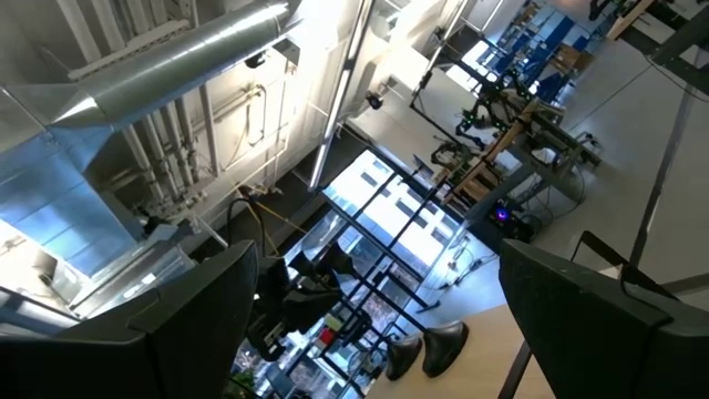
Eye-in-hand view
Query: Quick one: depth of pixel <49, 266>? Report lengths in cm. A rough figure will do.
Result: 293 cm.
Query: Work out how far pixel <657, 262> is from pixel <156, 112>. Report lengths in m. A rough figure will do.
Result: 3.40 m.
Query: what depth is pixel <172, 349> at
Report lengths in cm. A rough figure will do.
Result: 6 cm.
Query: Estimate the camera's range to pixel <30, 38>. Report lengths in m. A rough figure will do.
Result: 1.88 m.
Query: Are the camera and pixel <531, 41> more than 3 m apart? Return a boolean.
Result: True
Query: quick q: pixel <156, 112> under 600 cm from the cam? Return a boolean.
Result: True
